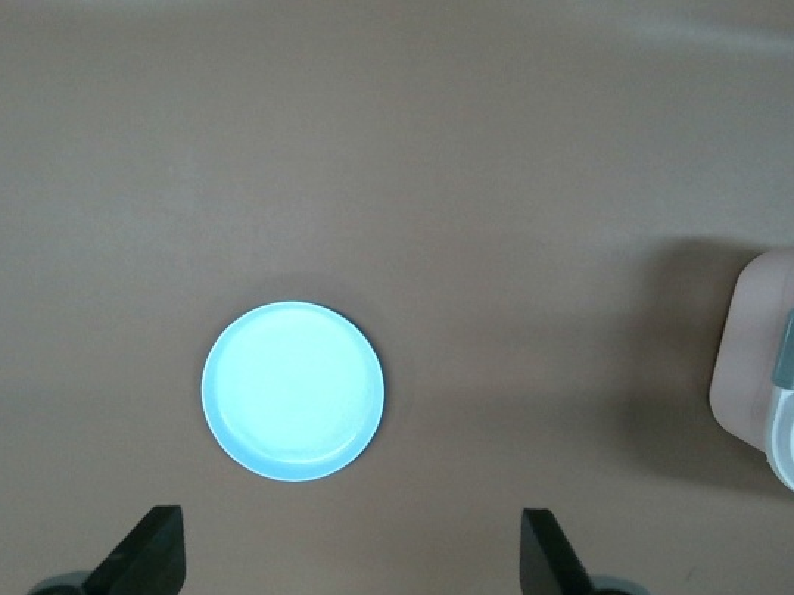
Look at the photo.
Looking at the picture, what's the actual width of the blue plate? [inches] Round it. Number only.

7

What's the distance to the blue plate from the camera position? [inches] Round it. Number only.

23

